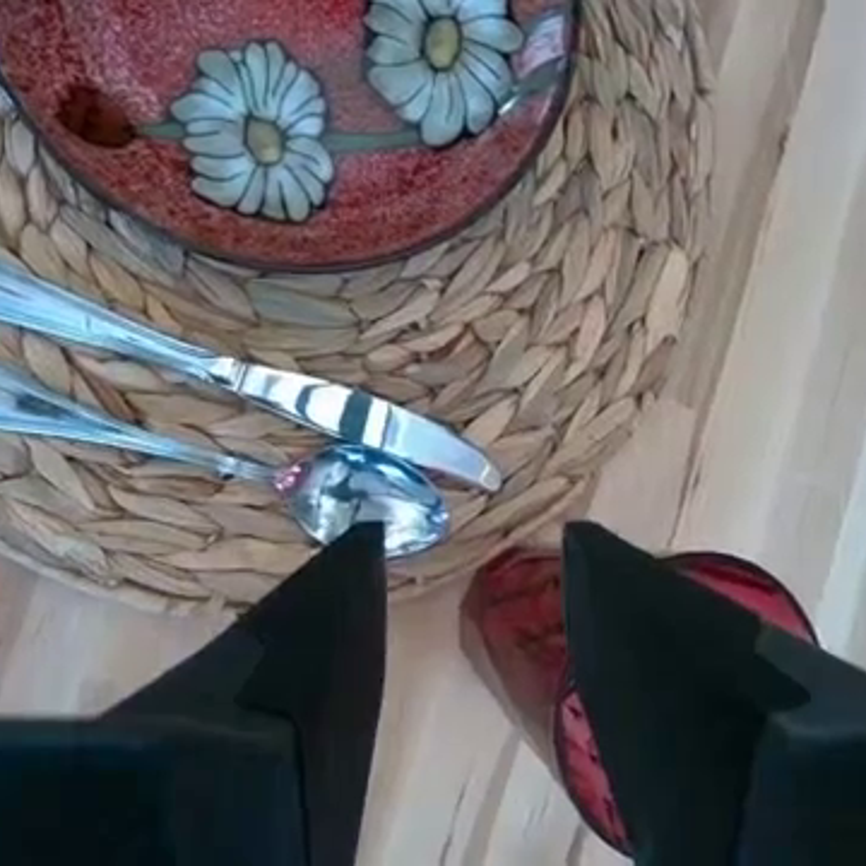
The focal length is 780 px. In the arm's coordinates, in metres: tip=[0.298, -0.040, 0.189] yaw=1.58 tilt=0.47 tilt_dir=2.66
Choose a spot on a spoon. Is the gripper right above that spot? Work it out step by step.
Spoon: at (350, 484)
Going straight down, the gripper lands at: (324, 510)
Offset right in the picture ≈ 0.008 m
Offset up in the picture ≈ 0.009 m
Picture right, in the arm's axes = (cos(yaw), sin(yaw)) = (cos(1.58), sin(1.58)) = (-0.009, 1.000)
Picture up, in the arm's axes = (-sin(yaw), cos(yaw)) = (-1.000, -0.009)
Move = offset right × picture right + offset up × picture up = 0.008 × (-0.009, 1.000) + 0.009 × (-1.000, -0.009) = (-0.009, 0.008) m
Target = tip + move = (0.298, -0.040) + (-0.009, 0.008) = (0.289, -0.032) m
Length of the move = √((-0.009)² + 0.008²) = 0.012 m
Lined up (within 0.02 m)? 0.012 < 0.02, so yes
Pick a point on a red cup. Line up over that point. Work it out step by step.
Red cup: at (511, 609)
Going straight down, the gripper lands at: (324, 510)
Offset right in the picture ≈ 0.061 m
Offset up in the picture ≈ -0.033 m
Picture right, in the arm's axes = (cos(yaw), sin(yaw)) = (cos(1.58), sin(1.58)) = (-0.009, 1.000)
Picture up, in the arm's axes = (-sin(yaw), cos(yaw)) = (-1.000, -0.009)
Move = offset right × picture right + offset up × picture up = 0.061 × (-0.009, 1.000) + (-0.033) × (-1.000, -0.009) = (0.032, 0.061) m
Target = tip + move = (0.298, -0.040) + (0.032, 0.061) = (0.330, 0.021) m
Length of the move = √(0.032² + 0.061²) = 0.069 m
Lined up already (within 0.02 m)? 0.069 ≥ 0.02, so no
